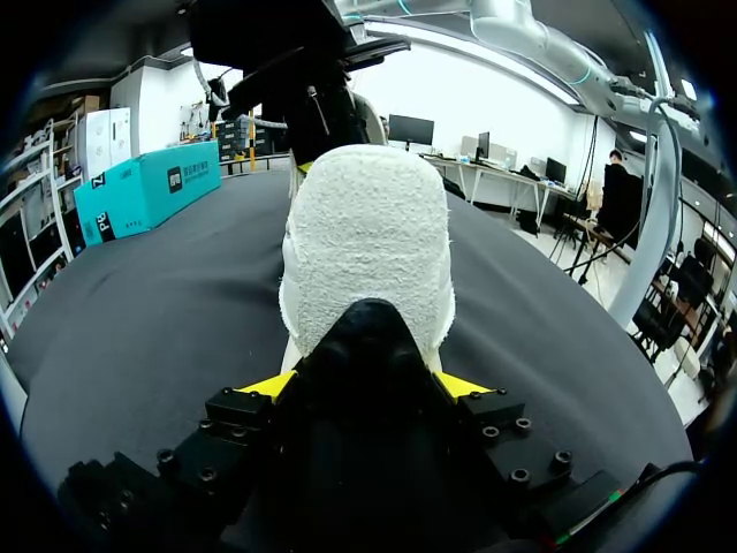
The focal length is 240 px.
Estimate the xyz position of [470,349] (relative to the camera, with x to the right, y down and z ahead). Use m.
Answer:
(0.071, 0.046, 0.151)

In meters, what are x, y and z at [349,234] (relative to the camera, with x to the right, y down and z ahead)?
(-0.005, -0.015, 0.074)

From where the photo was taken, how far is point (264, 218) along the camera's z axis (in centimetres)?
35.1

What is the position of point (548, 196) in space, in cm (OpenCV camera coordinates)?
(315.8, -149.0, 315.4)

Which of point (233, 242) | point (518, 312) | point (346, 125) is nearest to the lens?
point (346, 125)

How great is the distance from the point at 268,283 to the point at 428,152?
3.221 m

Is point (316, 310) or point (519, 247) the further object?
point (519, 247)

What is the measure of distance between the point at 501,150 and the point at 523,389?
12.935 feet

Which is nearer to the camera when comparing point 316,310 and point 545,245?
point 316,310

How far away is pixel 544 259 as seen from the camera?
0.289 metres

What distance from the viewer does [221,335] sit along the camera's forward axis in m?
0.147

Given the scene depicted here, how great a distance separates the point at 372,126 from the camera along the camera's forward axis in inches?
5.58

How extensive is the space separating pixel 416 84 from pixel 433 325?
3546mm

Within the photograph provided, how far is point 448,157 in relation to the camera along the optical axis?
2.681 metres

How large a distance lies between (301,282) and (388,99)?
3.382 metres

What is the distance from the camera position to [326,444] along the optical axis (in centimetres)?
9.5

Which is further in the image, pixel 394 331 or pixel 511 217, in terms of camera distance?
pixel 511 217

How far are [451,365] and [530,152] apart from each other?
14.610 ft

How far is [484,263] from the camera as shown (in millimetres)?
261

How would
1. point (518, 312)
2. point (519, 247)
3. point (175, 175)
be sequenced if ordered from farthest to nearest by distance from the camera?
point (175, 175)
point (519, 247)
point (518, 312)

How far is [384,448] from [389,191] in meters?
0.110

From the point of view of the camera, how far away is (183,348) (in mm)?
132

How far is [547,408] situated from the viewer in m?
0.106
